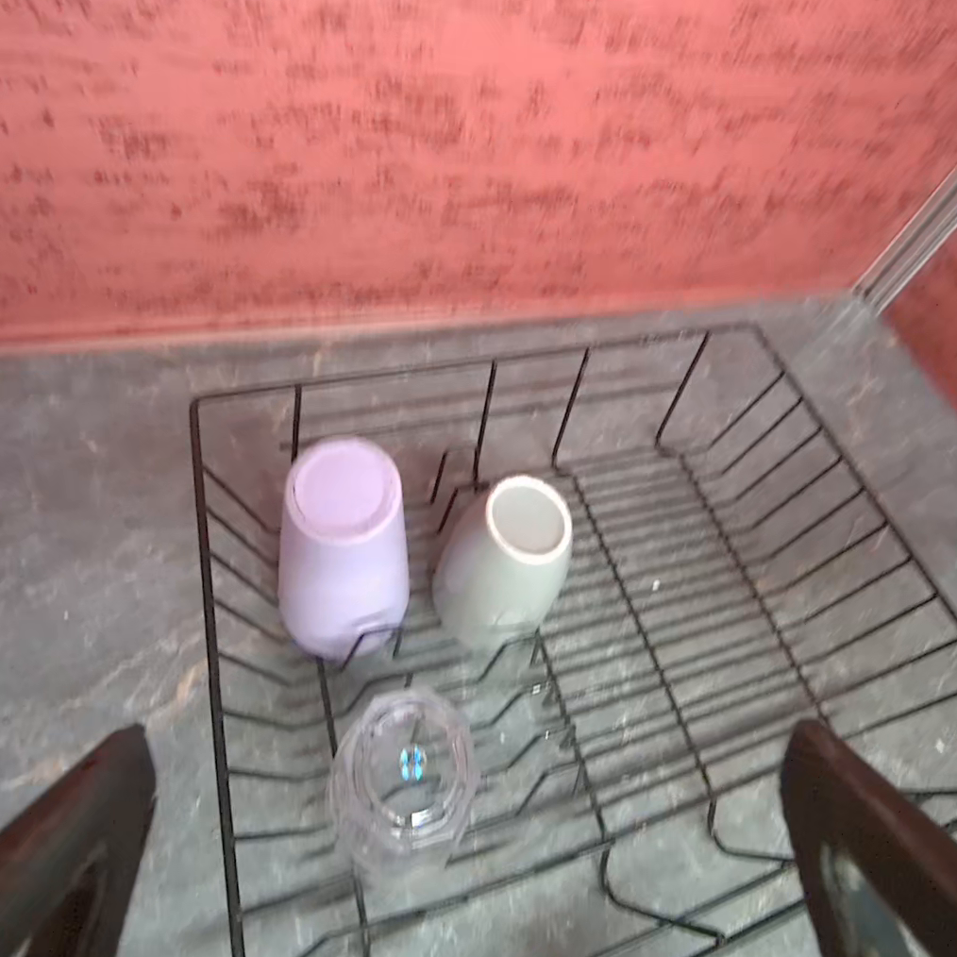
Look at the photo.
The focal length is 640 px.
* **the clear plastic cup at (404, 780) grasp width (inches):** 2.8
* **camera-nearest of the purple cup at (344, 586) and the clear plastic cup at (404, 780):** clear plastic cup
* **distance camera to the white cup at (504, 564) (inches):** 14.3
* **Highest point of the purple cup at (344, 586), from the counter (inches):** 6.2
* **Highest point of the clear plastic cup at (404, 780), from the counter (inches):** 4.5
